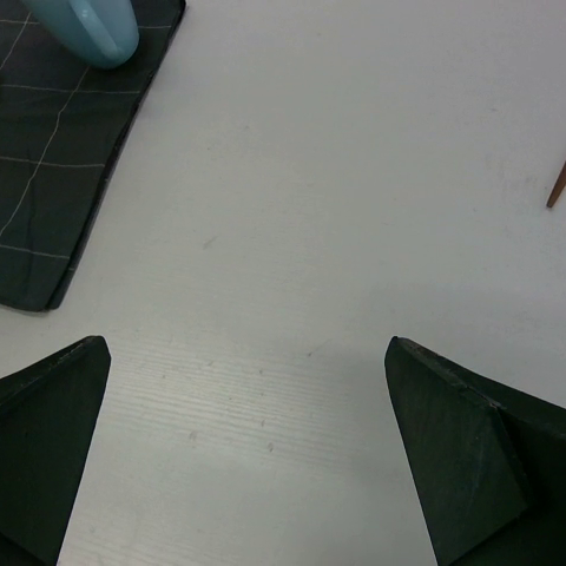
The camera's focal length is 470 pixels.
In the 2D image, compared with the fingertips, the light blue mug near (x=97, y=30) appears higher.
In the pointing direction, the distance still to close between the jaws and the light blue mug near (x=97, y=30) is 342 mm.
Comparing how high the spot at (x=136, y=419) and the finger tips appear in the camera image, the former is lower.
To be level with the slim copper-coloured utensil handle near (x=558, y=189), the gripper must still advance 201 mm.
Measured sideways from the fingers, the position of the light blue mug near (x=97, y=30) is 129 mm left.
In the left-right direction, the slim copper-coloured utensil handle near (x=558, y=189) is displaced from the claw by 238 mm right.
